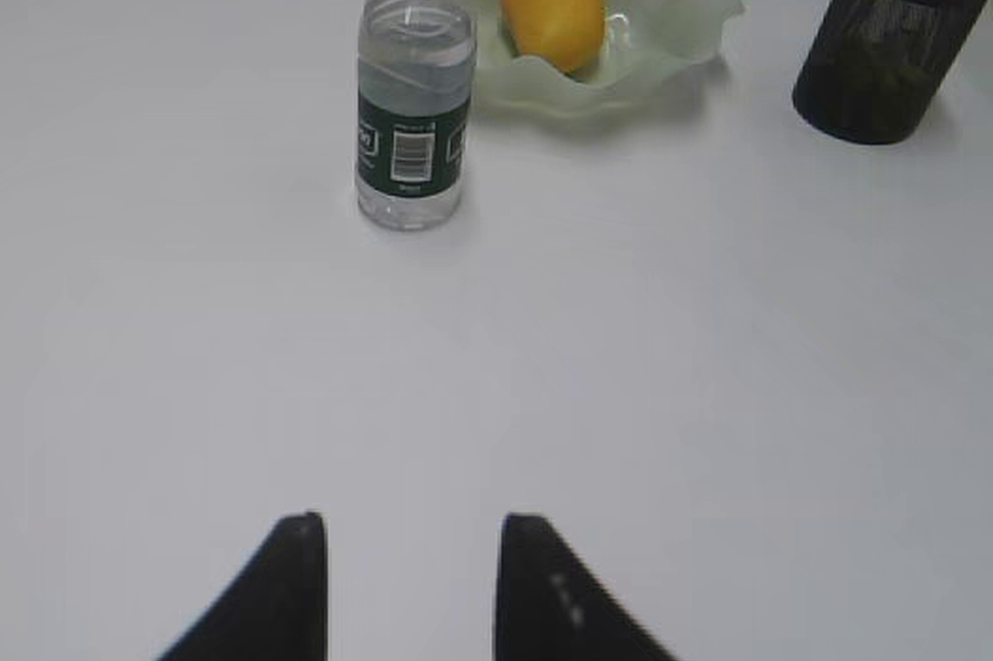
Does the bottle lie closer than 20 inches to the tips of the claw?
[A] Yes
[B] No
A
